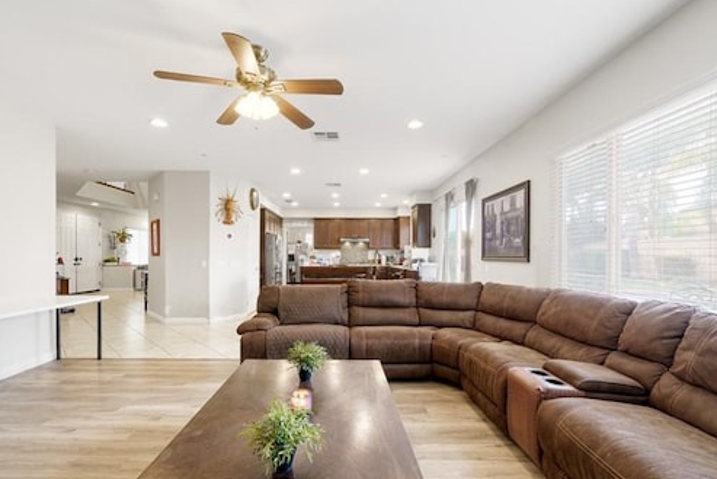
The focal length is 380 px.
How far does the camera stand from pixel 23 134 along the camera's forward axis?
381cm

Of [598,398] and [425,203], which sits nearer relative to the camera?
[598,398]

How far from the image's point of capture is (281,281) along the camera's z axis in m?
10.7

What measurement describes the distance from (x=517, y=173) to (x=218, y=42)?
3.61m

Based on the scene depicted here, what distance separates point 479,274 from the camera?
5859 mm

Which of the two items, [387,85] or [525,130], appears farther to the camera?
[525,130]

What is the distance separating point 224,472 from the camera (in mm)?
1235

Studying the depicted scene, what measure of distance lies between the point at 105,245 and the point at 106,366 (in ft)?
31.2

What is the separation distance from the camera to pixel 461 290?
4249 millimetres

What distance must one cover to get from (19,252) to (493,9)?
4.76 meters

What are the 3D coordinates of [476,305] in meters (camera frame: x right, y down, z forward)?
(1.29, 0.73, 4.17)

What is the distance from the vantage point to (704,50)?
231 cm

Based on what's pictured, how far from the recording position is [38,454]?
2.17 metres

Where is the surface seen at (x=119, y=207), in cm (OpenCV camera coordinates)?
(-735, -96, 1136)

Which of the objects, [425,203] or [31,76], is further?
[425,203]

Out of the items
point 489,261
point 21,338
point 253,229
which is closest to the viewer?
point 21,338

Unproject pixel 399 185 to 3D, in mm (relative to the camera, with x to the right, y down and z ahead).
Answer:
(864, -1142, 8214)

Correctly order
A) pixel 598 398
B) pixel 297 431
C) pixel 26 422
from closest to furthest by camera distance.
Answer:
pixel 297 431, pixel 598 398, pixel 26 422

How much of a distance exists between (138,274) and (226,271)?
705cm

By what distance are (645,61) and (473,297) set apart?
249 centimetres

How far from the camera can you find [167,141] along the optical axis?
4898 millimetres

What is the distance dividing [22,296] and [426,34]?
180 inches

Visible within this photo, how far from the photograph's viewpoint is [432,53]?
285 cm
